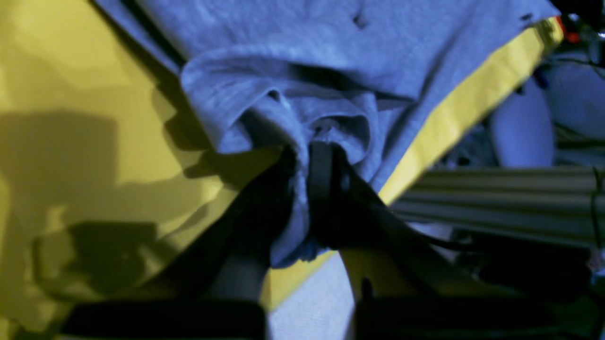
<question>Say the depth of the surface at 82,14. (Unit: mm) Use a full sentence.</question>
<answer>The distance between the lens and the surface at 82,14 is 111 millimeters.</answer>
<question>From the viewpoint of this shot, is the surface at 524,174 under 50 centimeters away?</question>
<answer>yes</answer>
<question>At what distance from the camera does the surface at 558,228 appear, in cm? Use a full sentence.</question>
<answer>From where the picture was taken, the surface at 558,228 is about 25.5 centimeters away.</answer>
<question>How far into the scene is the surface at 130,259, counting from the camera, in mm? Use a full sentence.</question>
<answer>In camera coordinates, the surface at 130,259 has a depth of 123 millimeters.</answer>
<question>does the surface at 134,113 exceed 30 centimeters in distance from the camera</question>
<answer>no</answer>
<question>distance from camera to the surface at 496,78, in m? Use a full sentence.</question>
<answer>The range from the camera to the surface at 496,78 is 0.350 meters.</answer>
